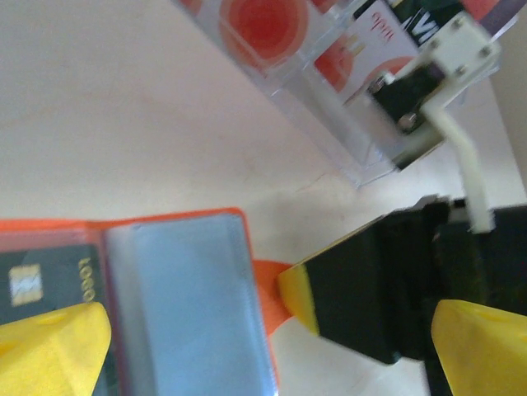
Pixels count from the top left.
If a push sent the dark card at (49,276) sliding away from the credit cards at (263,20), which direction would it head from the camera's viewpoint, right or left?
Left

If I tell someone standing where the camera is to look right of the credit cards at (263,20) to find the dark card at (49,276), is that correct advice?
No

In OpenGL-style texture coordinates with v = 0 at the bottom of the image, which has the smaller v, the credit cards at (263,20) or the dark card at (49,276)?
The dark card

